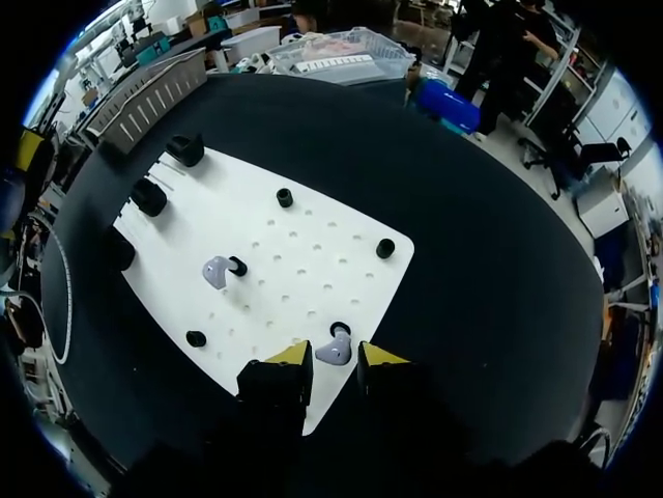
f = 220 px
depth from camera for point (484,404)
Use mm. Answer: Around 119 mm.
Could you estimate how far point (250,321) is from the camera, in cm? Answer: Around 13.2 cm.
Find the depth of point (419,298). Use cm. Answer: Around 14.6 cm.
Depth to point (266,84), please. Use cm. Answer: Around 23.5 cm.
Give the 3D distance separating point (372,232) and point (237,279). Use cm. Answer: Around 10.0 cm.
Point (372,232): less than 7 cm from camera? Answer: No.
